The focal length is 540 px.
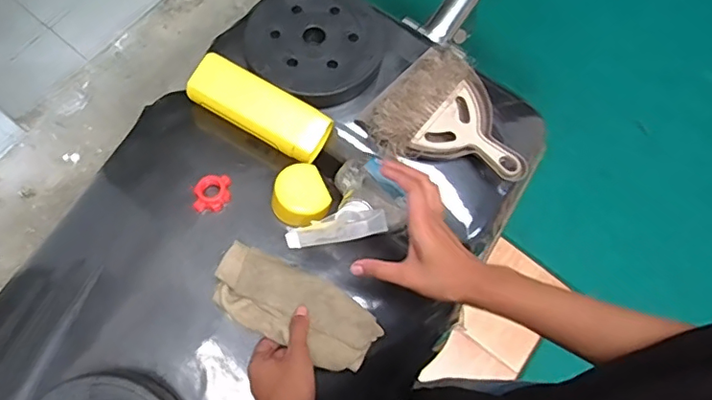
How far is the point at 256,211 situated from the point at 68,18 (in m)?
1.417

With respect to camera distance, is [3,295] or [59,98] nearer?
[3,295]

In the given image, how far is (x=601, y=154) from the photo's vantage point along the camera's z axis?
4.915 ft

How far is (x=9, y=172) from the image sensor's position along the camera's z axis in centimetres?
116.8

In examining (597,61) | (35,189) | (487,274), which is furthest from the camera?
(597,61)

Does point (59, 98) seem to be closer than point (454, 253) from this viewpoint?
No

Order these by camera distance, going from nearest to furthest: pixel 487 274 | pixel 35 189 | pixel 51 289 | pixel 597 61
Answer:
pixel 487 274
pixel 51 289
pixel 35 189
pixel 597 61

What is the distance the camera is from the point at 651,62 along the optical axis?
4.712 feet

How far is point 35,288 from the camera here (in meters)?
0.591

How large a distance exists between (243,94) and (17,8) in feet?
4.722

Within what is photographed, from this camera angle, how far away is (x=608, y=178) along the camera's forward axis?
1.511 m

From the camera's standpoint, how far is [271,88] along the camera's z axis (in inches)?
25.41

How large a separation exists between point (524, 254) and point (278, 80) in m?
0.878

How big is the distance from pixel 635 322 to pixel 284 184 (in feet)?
1.120

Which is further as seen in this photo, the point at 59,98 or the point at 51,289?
the point at 59,98

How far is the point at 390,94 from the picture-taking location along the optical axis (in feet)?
2.114

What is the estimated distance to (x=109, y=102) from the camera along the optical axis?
1249 millimetres

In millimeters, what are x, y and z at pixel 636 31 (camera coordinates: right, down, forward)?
(655, -410, 1379)

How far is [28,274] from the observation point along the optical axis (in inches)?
23.59

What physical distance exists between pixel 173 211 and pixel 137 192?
53 millimetres

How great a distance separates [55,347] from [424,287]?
40.5 centimetres

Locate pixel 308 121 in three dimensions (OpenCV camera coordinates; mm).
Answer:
(-61, -96, 637)

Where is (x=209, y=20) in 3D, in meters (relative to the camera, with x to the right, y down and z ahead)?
(-0.389, -0.472, 1.335)
